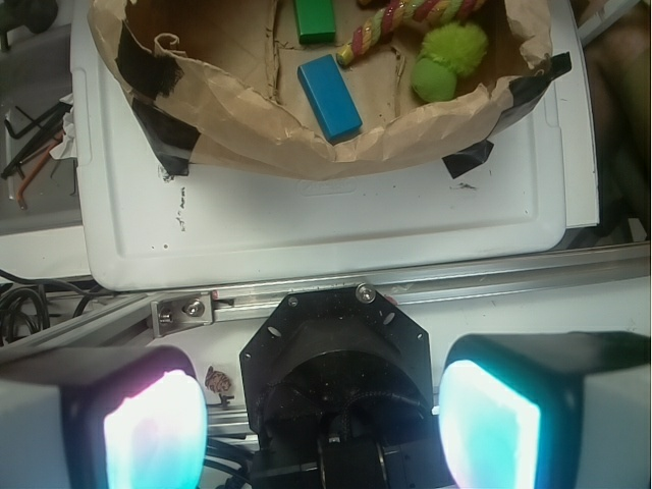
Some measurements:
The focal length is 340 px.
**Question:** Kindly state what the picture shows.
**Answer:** The picture shows a robotic gripper's view of an open brown paper bag containing colourful objects on a white plastic surface.

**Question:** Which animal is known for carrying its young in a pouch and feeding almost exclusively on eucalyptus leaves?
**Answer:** The koala

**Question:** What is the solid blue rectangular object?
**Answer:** A blue block

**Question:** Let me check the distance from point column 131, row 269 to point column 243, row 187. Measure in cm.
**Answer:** Roughly 11.6 cm.

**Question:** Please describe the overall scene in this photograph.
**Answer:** A crumpled brown paper bag, with pieces of black tape on its edges, lies open on a white plastic surface and holds colourful items, including blocks and a fuzzy green object. Below it are a metal rail and a black mechanical mount, with brightly glowing gripper fingers on either side. Some hand tools and cables are visible toward the left edge.

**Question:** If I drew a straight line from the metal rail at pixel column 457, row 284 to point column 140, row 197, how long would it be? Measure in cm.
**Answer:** Roughly 27.7 cm.

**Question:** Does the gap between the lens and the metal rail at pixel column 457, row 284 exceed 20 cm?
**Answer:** Yes.

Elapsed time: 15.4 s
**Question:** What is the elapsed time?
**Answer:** 15.4 s

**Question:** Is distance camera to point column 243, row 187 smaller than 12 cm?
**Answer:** No.

